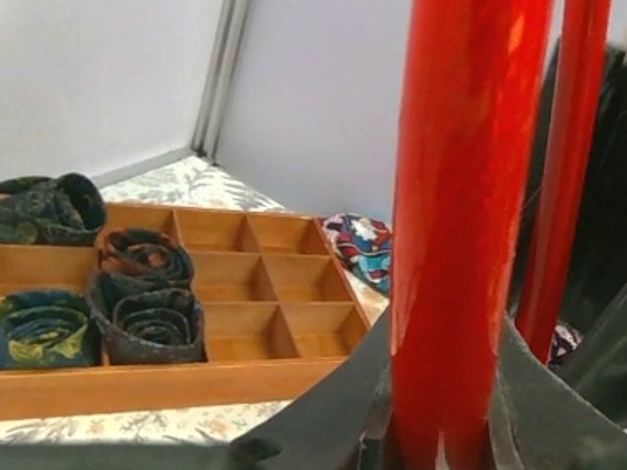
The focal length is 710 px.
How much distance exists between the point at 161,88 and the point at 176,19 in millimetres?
97

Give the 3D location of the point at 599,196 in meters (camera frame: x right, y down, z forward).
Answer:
(0.095, -0.013, 0.223)

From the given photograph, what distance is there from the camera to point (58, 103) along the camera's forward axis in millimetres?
867

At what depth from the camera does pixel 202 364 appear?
0.646 m

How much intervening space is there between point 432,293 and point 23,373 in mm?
580

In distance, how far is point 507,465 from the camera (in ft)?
0.216

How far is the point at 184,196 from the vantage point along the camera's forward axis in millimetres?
973

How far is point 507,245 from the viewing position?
0.076 meters

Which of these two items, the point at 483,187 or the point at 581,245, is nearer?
the point at 483,187

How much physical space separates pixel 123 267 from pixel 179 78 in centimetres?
40.0

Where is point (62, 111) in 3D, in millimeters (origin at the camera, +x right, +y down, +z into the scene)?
(-278, -141, 876)

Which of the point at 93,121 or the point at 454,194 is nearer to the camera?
the point at 454,194

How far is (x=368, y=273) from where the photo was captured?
897 millimetres

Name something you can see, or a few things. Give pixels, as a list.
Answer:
- red cable lock [470,144]

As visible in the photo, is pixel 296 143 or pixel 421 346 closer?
pixel 421 346

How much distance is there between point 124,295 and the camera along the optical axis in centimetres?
67.3

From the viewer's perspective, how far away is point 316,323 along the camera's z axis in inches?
30.54

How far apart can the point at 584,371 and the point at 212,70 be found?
3.110 ft
